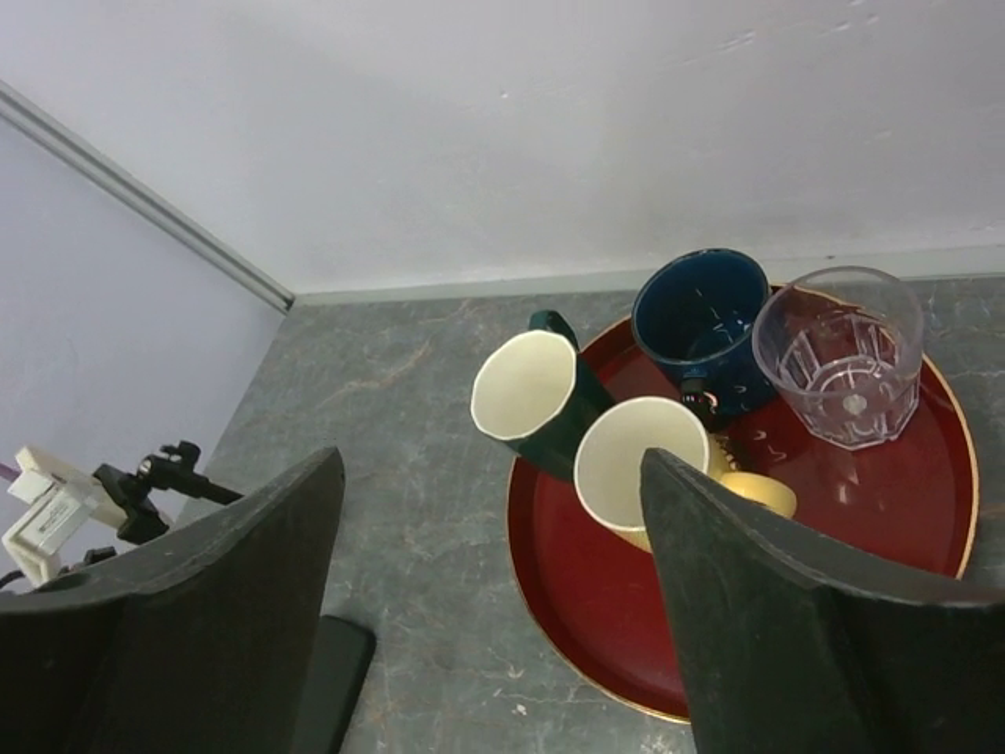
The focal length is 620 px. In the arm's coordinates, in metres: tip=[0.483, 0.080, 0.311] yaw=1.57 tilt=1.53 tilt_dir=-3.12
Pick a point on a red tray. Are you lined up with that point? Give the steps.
Red tray: at (899, 501)
Going straight down, the gripper lands at: (769, 681)
Error right in the image ~ 0.097 m
Error up in the image ~ 0.083 m
Image right, in the arm's axes = (cos(yaw), sin(yaw)) = (cos(1.57), sin(1.57)) = (0.001, 1.000)
Image up, in the arm's axes = (-sin(yaw), cos(yaw)) = (-1.000, 0.001)
Move = error right * image right + error up * image up = 0.097 * (0.001, 1.000) + 0.083 * (-1.000, 0.001) = (-0.083, 0.097) m
New position = tip + move = (0.483, 0.080) + (-0.083, 0.097) = (0.400, 0.177) m
Distance to move = sqrt((-0.083)**2 + 0.097**2) = 0.128 m
Lined up (within 0.02 m)? 0.128 >= 0.02, so no
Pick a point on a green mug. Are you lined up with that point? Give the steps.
Green mug: at (539, 396)
Going straight down, the gripper lands at: (769, 681)
Error right in the image ~ -0.079 m
Error up in the image ~ 0.162 m
Image right, in the arm's axes = (cos(yaw), sin(yaw)) = (cos(1.57), sin(1.57)) = (0.001, 1.000)
Image up, in the arm's axes = (-sin(yaw), cos(yaw)) = (-1.000, 0.001)
Move = error right * image right + error up * image up = -0.079 * (0.001, 1.000) + 0.162 * (-1.000, 0.001) = (-0.162, -0.079) m
New position = tip + move = (0.483, 0.080) + (-0.162, -0.079) = (0.321, 0.001) m
Distance to move = sqrt((-0.162)**2 + (-0.079)**2) = 0.180 m
Lined up (within 0.02 m)? 0.180 >= 0.02, so no
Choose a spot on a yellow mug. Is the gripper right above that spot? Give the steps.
Yellow mug: at (639, 424)
Going straight down, the gripper lands at: (769, 681)
Error right in the image ~ -0.018 m
Error up in the image ~ 0.123 m
Image right, in the arm's axes = (cos(yaw), sin(yaw)) = (cos(1.57), sin(1.57)) = (0.001, 1.000)
Image up, in the arm's axes = (-sin(yaw), cos(yaw)) = (-1.000, 0.001)
Move = error right * image right + error up * image up = -0.018 * (0.001, 1.000) + 0.123 * (-1.000, 0.001) = (-0.123, -0.018) m
New position = tip + move = (0.483, 0.080) + (-0.123, -0.018) = (0.360, 0.062) m
Distance to move = sqrt((-0.123)**2 + (-0.018)**2) = 0.124 m
Lined up (within 0.02 m)? 0.124 >= 0.02, so no
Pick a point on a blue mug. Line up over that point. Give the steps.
Blue mug: at (696, 310)
Going straight down, the gripper lands at: (769, 681)
Error right in the image ~ 0.023 m, ignoring height (the point only appears left of the landing spot because of the viewpoint)
Error up in the image ~ 0.234 m
Image right, in the arm's axes = (cos(yaw), sin(yaw)) = (cos(1.57), sin(1.57)) = (0.001, 1.000)
Image up, in the arm's axes = (-sin(yaw), cos(yaw)) = (-1.000, 0.001)
Move = error right * image right + error up * image up = 0.023 * (0.001, 1.000) + 0.234 * (-1.000, 0.001) = (-0.234, 0.023) m
New position = tip + move = (0.483, 0.080) + (-0.234, 0.023) = (0.249, 0.103) m
Distance to move = sqrt((-0.234)**2 + 0.023**2) = 0.235 m
Already lined up (within 0.02 m)? 0.235 >= 0.02, so no
